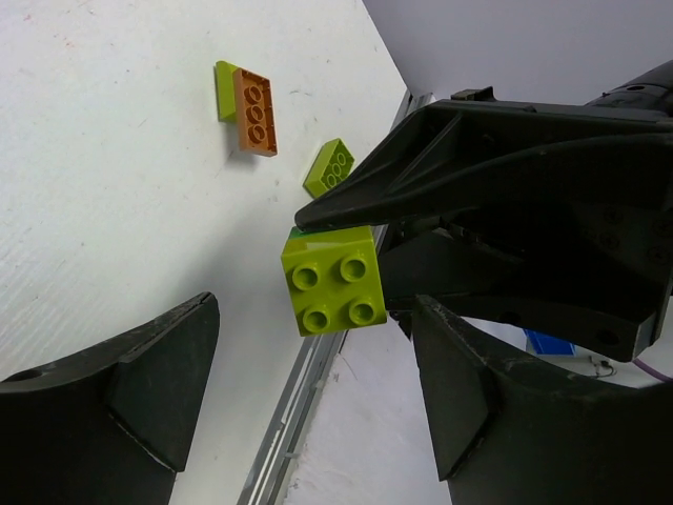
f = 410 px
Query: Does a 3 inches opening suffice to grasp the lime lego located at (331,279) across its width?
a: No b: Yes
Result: b
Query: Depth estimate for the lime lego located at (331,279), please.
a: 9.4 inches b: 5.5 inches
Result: b
